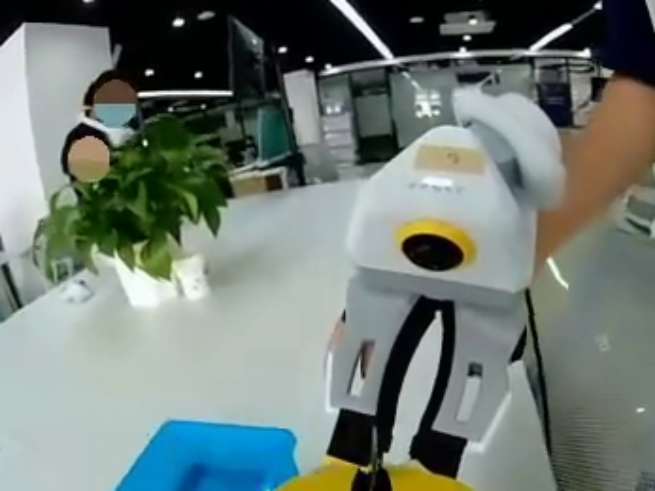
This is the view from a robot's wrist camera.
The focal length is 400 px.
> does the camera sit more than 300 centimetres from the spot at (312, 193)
No.
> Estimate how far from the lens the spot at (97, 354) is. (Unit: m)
0.552
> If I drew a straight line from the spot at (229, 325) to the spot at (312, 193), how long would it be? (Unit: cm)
110.0
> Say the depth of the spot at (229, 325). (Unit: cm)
57.6
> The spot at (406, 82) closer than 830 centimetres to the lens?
Yes.
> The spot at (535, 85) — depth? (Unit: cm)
488.6
